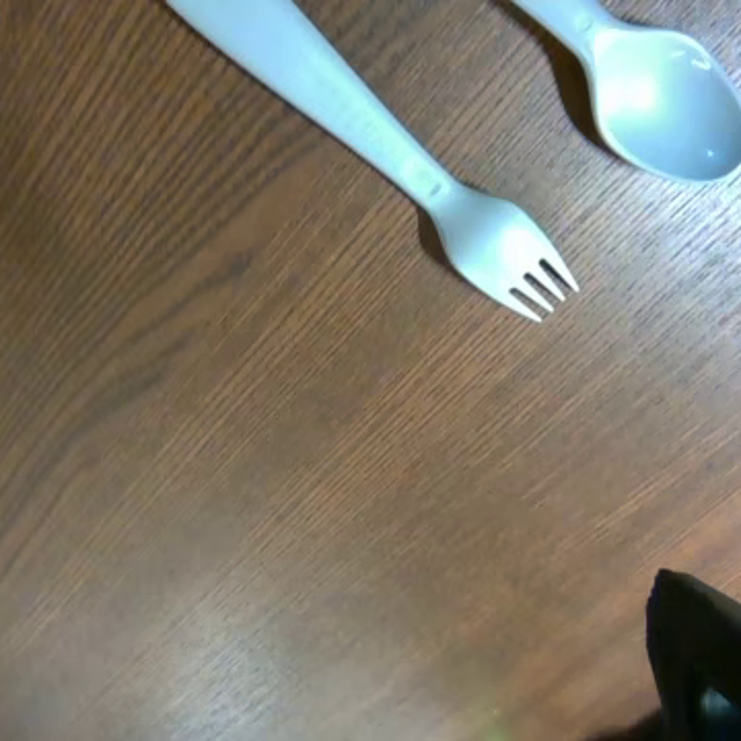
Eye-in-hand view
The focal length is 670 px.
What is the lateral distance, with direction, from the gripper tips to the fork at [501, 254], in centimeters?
6.3 cm right.
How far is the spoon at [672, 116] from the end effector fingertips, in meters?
0.177 m.
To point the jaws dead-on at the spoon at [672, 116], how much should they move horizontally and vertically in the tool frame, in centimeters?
10.6 cm right; 5.8 cm up.
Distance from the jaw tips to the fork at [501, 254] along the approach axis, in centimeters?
12.8 cm.
